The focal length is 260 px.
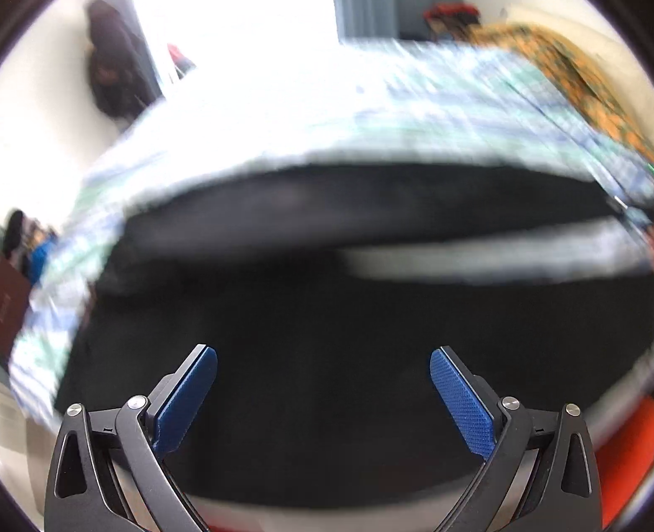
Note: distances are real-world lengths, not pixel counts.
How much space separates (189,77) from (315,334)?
1493mm

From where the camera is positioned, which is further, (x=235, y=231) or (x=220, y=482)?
(x=235, y=231)

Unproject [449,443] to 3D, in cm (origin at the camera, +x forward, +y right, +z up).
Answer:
(13.2, 8.6, -12.2)

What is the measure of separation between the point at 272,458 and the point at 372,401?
81 mm

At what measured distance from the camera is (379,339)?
7.27 inches

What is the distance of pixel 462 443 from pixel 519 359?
0.084 metres

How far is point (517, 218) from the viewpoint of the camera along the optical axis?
0.811 ft

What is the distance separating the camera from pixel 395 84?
57.8 cm

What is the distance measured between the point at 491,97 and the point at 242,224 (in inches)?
32.29

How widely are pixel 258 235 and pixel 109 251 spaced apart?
9.88 inches

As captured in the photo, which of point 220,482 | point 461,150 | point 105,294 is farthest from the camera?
point 461,150

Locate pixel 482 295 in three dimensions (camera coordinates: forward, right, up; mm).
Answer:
(195, 136, -25)

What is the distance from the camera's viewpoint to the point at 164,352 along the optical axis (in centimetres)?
18.5

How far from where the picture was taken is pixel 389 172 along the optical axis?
0.307 meters

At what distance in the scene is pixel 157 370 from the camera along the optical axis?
17.4cm

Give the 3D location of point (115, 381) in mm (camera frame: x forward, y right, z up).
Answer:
(162, -199, -107)

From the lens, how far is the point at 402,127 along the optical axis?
1.292 feet

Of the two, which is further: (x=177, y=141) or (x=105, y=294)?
(x=177, y=141)

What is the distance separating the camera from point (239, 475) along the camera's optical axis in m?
0.128

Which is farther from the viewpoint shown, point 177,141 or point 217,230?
point 177,141

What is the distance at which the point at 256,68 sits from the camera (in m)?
0.896

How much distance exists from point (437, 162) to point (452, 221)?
5.18 inches

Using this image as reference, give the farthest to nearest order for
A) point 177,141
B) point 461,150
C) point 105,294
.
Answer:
point 177,141 > point 461,150 > point 105,294
